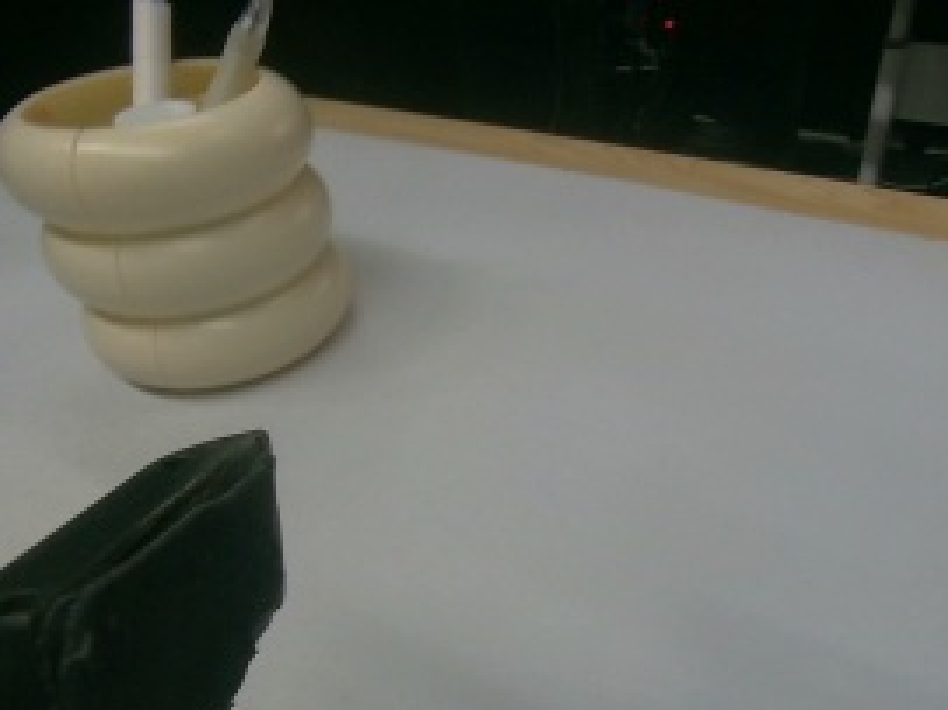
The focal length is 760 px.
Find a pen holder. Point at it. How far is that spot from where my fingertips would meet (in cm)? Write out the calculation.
Where the fingertips would meet: at (633, 463), depth: about 11.2 cm
Pen holder: at (180, 204), depth: about 24.1 cm
Forward = object depth - fingertip depth = 24.1 - 11.2 = 12.9 cm
Right of the fingertips: about -13.4 cm
Down from the fingertips: about -7.5 cm
Straight-line distance = sqrt(forward^2 + right^2 + down^2) = sqrt(12.9^2 + (-13.4)^2 + (-7.5)^2) = 20.1 cm
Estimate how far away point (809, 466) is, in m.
0.246
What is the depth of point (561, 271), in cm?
35.3
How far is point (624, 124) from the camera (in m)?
1.822
